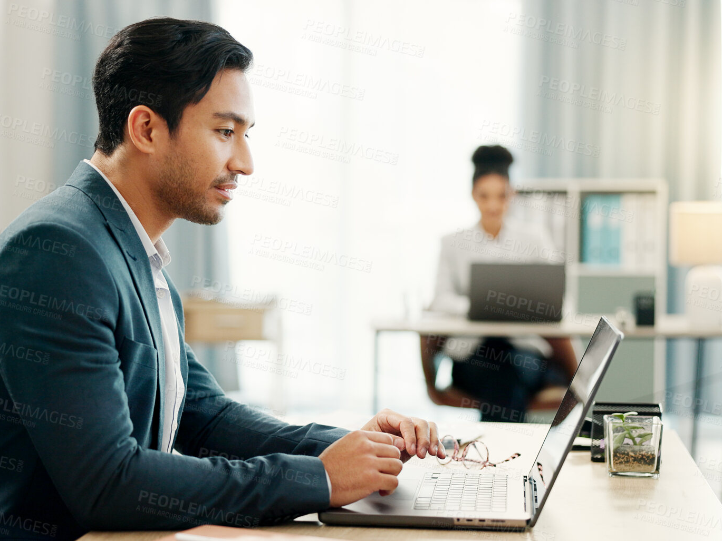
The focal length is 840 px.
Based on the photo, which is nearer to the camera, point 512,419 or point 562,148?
point 512,419

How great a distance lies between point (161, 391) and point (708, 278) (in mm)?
2974

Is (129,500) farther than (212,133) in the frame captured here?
No

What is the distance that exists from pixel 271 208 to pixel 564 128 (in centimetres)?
173

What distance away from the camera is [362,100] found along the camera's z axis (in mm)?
4963

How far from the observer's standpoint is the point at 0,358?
100cm

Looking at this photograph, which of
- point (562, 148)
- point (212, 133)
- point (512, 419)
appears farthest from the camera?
point (562, 148)

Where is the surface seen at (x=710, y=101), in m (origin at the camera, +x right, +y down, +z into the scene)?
(1.88, -0.91, 4.68)

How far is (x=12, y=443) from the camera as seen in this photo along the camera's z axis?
109 centimetres

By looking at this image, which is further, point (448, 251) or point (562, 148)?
point (562, 148)

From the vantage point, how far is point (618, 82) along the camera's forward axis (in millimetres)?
4753

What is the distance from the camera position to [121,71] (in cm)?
125

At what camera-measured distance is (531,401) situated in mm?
3639

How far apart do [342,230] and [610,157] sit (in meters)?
1.56

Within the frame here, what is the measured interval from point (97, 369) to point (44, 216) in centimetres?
24

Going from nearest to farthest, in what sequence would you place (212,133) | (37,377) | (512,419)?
(37,377), (212,133), (512,419)

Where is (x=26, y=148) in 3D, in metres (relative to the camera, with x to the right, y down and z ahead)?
(-1.97, -0.72, 4.85)

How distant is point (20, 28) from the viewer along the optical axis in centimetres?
481

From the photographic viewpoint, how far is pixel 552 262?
4187 mm

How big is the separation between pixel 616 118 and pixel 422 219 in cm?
120

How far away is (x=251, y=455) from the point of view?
4.50 ft

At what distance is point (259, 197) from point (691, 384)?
2.62m

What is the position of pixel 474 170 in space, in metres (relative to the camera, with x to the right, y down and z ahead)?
(0.52, -0.46, 3.88)
